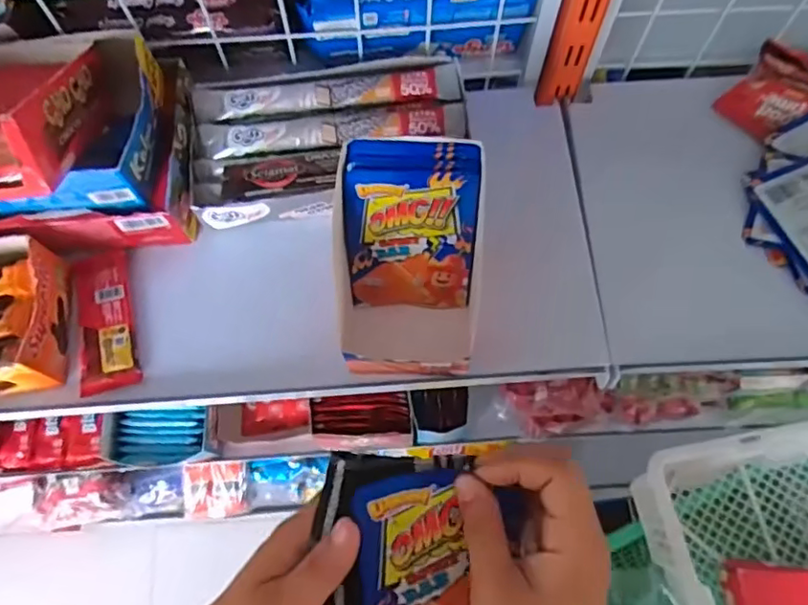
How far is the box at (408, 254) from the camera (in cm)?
46.2
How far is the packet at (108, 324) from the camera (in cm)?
48.2
